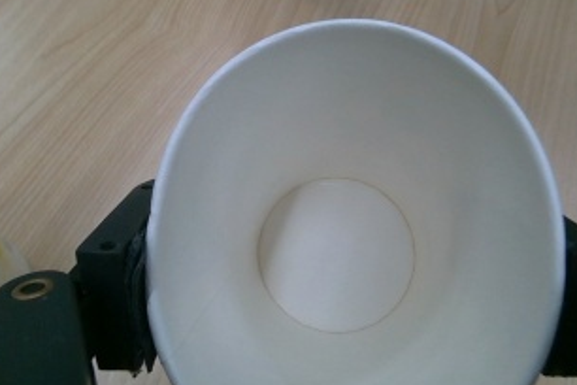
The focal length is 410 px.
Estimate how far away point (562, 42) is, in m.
0.266
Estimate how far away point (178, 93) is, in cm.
21.7
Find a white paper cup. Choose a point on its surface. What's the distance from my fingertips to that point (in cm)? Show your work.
Where the fingertips would meet: at (318, 219), depth ≈ 11.2 cm
White paper cup: at (353, 233), depth ≈ 12.6 cm
Ahead = object depth - fingertip depth = 12.6 - 11.2 = 1.4 cm
Right of the fingertips ≈ 1.2 cm
Down from the fingertips ≈ 0.5 cm
Total distance = √(ahead² + right² + down²) = √(1.4² + 1.2² + 0.5²) = 1.9 cm
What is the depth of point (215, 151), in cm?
8.5
